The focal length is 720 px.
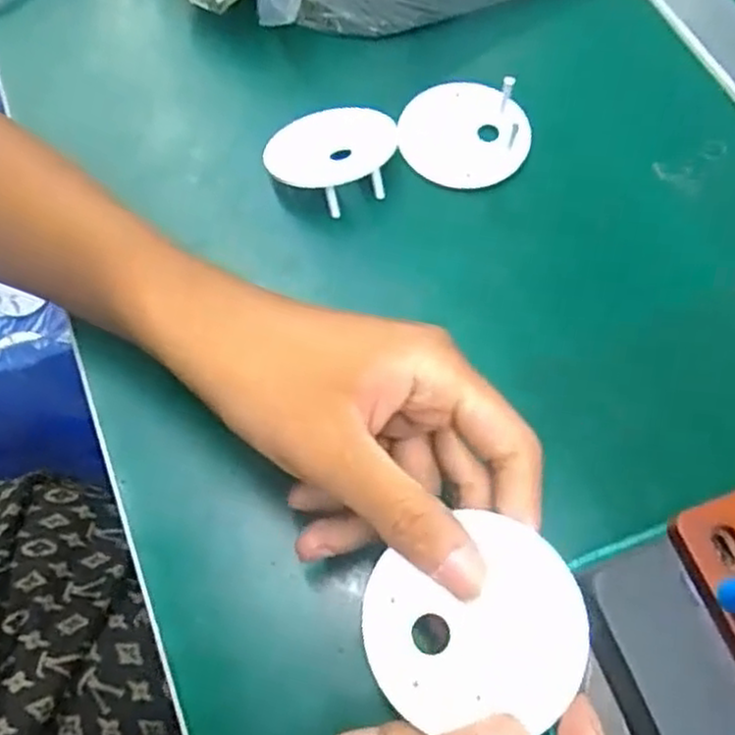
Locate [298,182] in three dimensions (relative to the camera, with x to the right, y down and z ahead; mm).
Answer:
(-31, -85, 322)

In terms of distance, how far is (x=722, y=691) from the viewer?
0.22 m

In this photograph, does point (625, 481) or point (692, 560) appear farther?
point (625, 481)

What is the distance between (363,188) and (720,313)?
0.564 feet

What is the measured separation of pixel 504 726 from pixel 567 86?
309mm

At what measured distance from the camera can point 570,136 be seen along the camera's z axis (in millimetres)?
371

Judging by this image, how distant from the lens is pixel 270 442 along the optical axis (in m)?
0.23

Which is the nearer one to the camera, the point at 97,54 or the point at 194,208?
the point at 194,208

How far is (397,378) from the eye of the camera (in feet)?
0.74

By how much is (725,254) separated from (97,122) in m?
0.32

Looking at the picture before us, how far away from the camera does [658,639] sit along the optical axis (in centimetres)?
22.2

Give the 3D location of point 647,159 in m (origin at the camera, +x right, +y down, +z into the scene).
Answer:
(0.138, -0.104, 0.358)

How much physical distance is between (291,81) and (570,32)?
6.01 inches

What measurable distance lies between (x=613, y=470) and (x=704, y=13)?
0.900ft

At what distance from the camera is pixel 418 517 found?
0.706 ft

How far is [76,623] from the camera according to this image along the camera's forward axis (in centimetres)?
39.9

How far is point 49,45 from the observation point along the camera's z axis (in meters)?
0.38

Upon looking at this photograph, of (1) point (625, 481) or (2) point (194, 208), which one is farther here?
(2) point (194, 208)

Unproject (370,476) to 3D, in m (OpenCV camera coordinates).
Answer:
(0.001, 0.032, 0.218)

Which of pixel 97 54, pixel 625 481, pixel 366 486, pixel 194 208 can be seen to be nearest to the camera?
pixel 366 486

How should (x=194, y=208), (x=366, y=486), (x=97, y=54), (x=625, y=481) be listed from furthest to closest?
(x=97, y=54)
(x=194, y=208)
(x=625, y=481)
(x=366, y=486)

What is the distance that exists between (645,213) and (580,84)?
0.09 metres

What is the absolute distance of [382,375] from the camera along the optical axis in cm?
22.5
